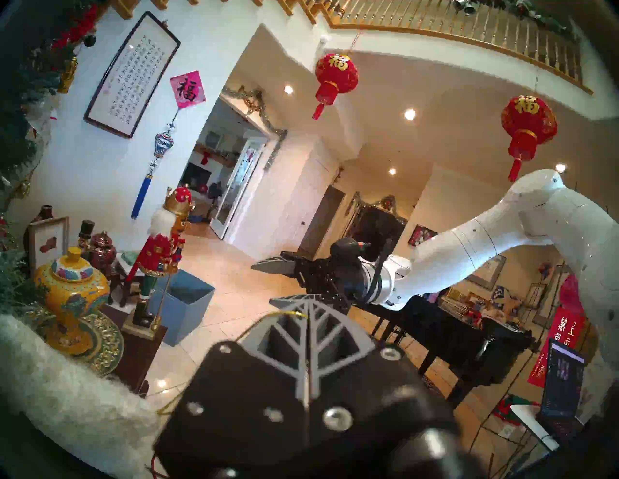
the spot at [496, 56] or the spot at [132, 108] in front	The spot at [132, 108]
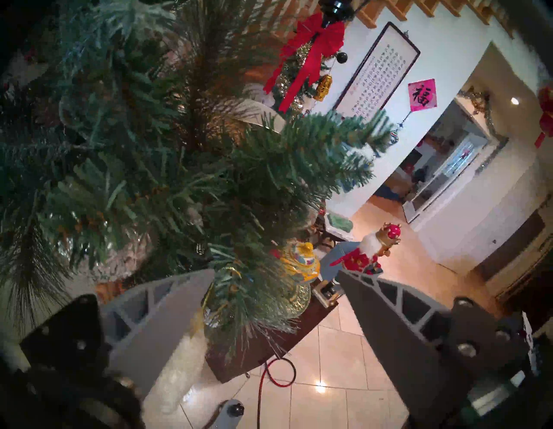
the spot at [329, 250] or the spot at [468, 157] in front	The spot at [329, 250]
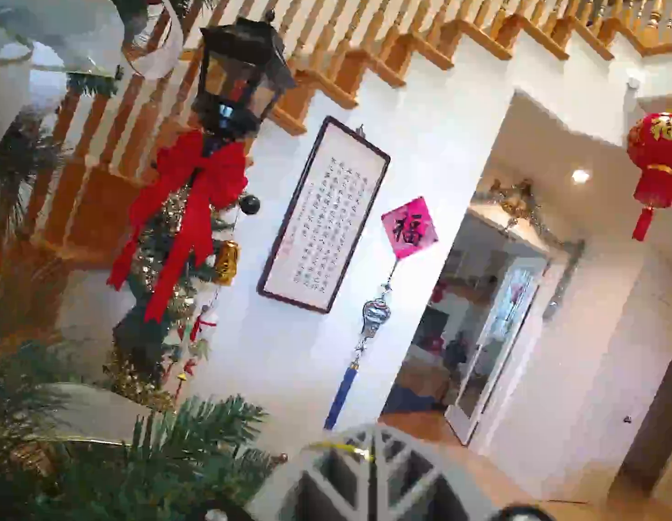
the spot at [553, 354] or the spot at [159, 288] in front	The spot at [159, 288]
